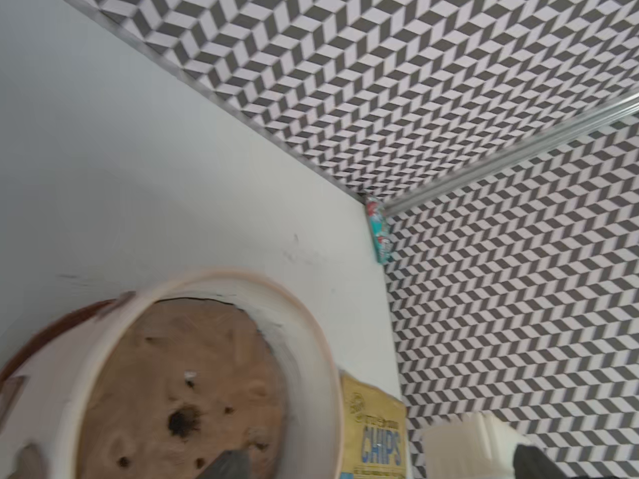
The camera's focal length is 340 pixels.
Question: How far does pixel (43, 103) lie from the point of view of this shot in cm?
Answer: It's 37.0 cm away.

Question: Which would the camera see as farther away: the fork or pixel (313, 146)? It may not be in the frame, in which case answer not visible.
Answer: not visible

